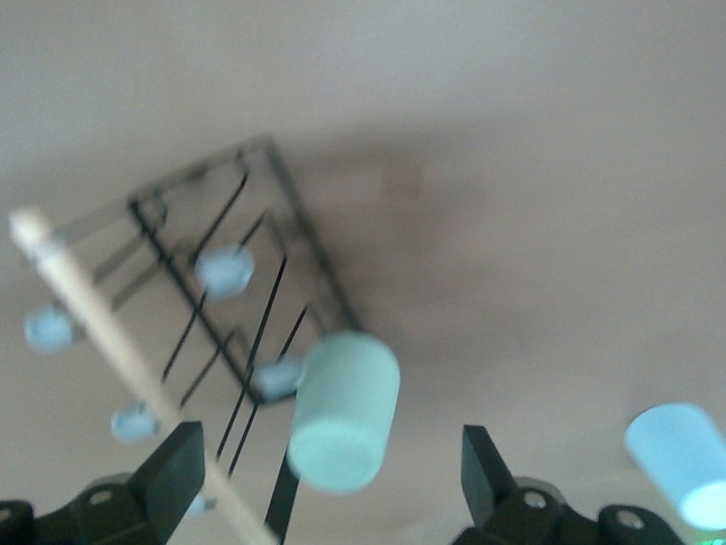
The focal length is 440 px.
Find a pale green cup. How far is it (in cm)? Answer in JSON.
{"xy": [344, 411], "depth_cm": 26.2}
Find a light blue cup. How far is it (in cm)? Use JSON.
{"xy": [684, 460], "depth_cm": 36.8}
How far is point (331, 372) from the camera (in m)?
0.29
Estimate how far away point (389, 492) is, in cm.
48.6
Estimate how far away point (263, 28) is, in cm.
30.3
